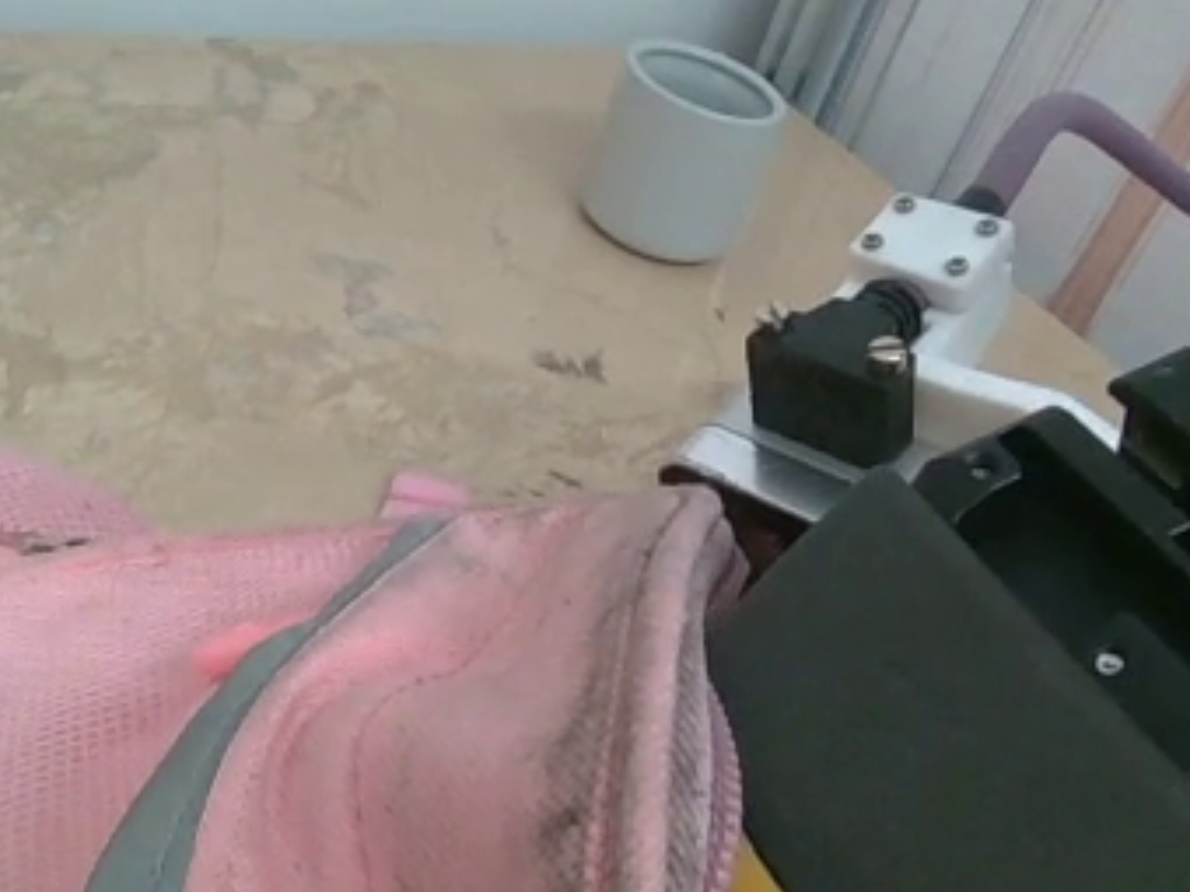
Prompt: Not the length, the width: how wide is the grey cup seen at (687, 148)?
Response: 7.3 cm.

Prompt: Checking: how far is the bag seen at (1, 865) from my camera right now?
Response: 21.0 cm.

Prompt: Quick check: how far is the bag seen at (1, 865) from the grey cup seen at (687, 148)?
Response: 46.1 cm.

